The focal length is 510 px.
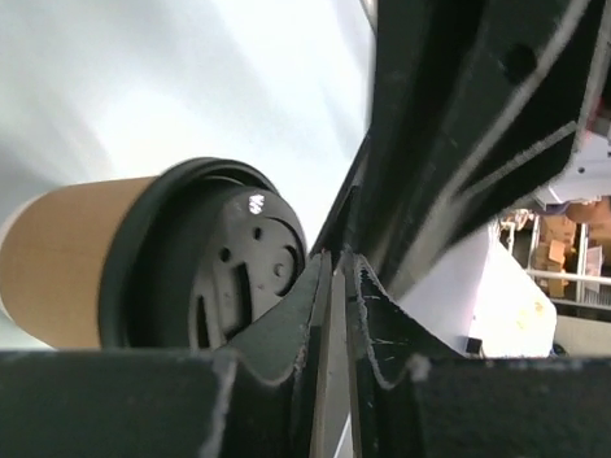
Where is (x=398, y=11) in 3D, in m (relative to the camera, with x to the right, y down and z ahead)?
(0.025, -0.057, 0.129)

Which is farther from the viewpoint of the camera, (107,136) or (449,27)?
(107,136)

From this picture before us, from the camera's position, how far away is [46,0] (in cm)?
20.8

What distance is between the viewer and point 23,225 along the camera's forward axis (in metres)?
0.191

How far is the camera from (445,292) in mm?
743

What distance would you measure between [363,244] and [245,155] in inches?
7.46

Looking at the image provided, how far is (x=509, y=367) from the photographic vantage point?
34 millimetres

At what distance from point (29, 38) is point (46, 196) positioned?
0.209 feet

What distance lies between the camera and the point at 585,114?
5.70 inches

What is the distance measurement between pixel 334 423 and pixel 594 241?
4.353 m

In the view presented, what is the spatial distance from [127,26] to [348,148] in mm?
242

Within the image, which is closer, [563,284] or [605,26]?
[605,26]

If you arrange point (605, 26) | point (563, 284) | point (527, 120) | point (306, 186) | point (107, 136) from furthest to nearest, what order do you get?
point (563, 284), point (306, 186), point (107, 136), point (527, 120), point (605, 26)

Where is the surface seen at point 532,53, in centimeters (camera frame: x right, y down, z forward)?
(5.2, -4.0, 11.1)

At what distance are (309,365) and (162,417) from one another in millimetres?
47

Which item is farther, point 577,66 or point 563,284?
point 563,284

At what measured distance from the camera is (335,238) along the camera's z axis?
44.5cm

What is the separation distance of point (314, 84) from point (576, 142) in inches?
10.37

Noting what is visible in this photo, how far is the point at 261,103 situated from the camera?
0.335 m

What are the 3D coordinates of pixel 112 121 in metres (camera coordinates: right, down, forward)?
(-0.090, -0.050, 0.240)

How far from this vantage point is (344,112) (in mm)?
435

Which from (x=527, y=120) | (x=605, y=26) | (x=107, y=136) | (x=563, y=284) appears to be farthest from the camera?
(x=563, y=284)

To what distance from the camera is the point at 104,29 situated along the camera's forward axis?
23.1cm
